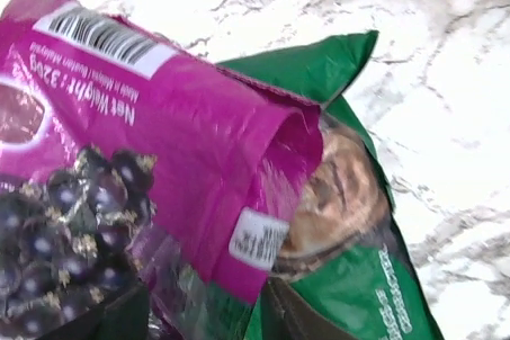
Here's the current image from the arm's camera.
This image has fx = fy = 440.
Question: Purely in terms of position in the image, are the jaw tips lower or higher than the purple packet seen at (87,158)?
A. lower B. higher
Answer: A.

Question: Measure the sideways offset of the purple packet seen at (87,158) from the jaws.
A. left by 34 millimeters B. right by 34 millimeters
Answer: A.

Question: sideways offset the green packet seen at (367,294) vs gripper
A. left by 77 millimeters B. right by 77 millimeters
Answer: B.

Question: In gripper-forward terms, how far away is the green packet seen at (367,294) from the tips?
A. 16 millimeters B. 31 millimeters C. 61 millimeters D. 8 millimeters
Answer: B.

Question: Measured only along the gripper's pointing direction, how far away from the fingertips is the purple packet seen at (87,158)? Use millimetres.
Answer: 21 millimeters.

